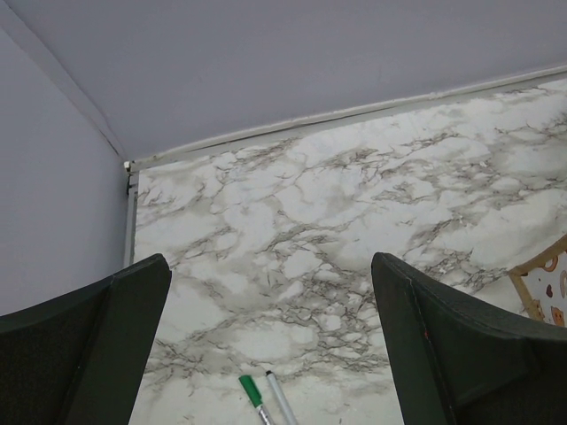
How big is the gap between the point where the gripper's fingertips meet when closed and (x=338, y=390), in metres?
0.353

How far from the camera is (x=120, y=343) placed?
0.105 m

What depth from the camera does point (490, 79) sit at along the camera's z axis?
0.647 m

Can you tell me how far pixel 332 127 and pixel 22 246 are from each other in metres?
0.503

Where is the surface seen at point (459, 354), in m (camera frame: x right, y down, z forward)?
(0.038, 0.030, 0.076)

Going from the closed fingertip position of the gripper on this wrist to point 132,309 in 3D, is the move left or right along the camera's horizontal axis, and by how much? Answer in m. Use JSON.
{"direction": "left", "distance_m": 0.044}

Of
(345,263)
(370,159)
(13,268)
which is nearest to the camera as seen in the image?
(13,268)

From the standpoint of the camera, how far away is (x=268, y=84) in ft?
1.963

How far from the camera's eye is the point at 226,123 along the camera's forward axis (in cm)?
65.3

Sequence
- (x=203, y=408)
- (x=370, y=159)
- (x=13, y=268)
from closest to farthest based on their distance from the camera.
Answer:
1. (x=13, y=268)
2. (x=203, y=408)
3. (x=370, y=159)

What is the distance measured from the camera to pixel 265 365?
45.8cm

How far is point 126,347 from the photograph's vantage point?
0.359 feet

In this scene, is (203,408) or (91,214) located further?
(91,214)

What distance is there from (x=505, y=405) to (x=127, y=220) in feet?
2.118

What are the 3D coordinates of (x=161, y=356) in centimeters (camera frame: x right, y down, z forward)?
(-17.4, 19.4, 48.1)

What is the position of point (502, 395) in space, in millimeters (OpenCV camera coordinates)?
(39, 32, 62)

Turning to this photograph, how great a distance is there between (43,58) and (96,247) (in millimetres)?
282

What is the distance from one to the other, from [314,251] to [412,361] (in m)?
0.425

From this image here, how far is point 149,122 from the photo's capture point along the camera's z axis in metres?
0.626

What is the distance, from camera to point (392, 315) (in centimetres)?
12.2

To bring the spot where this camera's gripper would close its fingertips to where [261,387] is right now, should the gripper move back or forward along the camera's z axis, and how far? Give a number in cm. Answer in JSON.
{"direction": "forward", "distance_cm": 29.5}

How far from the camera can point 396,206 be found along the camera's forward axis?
0.547m

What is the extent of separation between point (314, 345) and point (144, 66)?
48.7cm

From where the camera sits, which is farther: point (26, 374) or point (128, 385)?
point (128, 385)

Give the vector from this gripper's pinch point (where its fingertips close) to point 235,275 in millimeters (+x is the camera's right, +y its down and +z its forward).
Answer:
(-71, 70, 377)

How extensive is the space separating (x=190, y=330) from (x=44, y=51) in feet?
1.469
